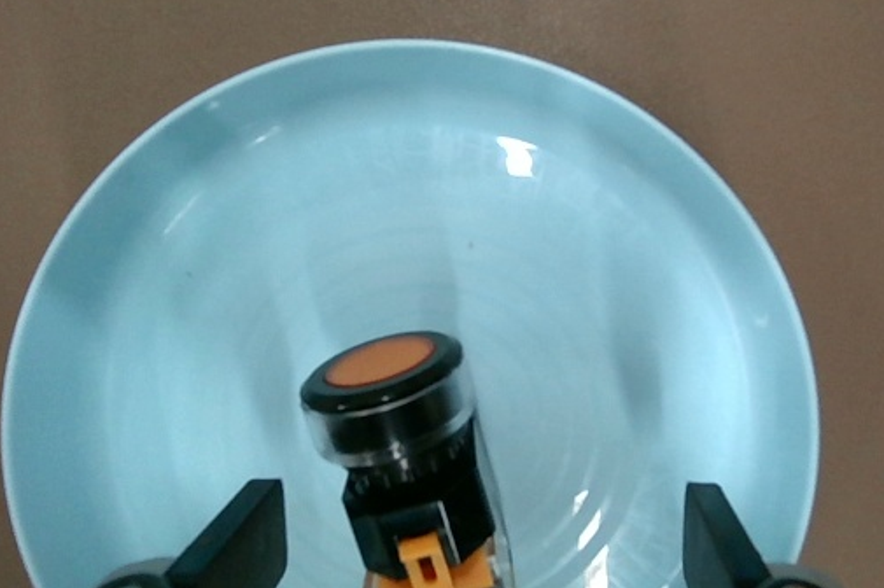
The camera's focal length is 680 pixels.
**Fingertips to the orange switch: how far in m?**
roughly 0.032 metres

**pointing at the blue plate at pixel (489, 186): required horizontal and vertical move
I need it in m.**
right: 0.001 metres / up: 0.080 metres

